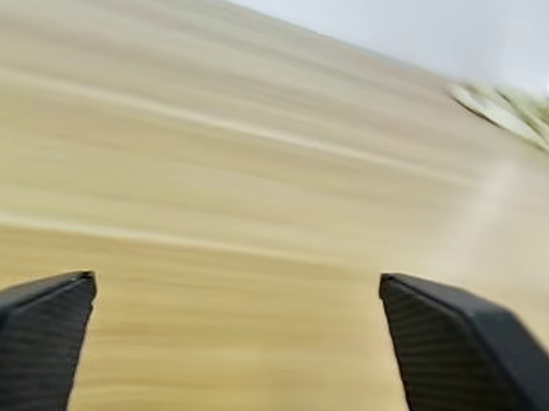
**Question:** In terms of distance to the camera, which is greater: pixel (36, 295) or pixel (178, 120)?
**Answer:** My answer is pixel (178, 120).

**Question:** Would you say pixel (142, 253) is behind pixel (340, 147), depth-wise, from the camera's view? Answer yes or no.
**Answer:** No.

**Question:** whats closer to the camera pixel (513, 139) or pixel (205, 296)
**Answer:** Pixel (205, 296), by the look of it.

